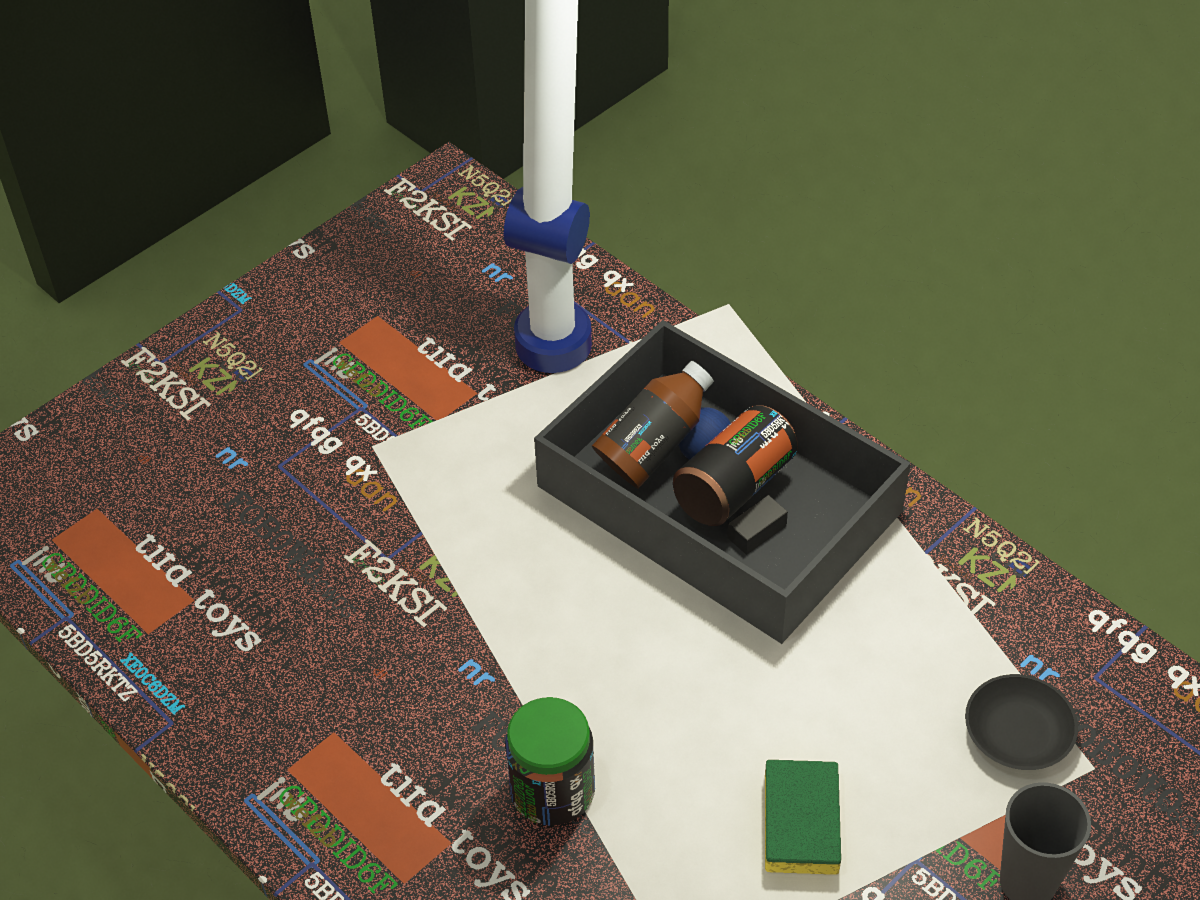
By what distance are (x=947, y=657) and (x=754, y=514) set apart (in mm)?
228

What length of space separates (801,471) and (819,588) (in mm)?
161

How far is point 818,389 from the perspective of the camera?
10.176 ft

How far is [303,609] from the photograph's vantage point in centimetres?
183.3

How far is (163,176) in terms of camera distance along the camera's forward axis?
3.264 m

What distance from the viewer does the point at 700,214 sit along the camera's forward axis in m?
3.364

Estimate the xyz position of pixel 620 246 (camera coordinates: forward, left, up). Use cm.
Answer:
(331.8, -3.5, 34.9)

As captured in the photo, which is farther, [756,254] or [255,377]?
[756,254]

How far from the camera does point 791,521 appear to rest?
1.884 metres

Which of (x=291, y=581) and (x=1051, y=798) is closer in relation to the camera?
(x=1051, y=798)

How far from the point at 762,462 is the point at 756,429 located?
34mm

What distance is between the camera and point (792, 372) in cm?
312.6

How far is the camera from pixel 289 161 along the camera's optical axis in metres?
3.472

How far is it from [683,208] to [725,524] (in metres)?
1.572

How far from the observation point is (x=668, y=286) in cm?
325.5

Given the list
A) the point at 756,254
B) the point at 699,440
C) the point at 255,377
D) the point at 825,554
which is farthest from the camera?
the point at 756,254

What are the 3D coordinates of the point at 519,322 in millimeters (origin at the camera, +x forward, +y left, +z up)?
(2017, 84, 133)
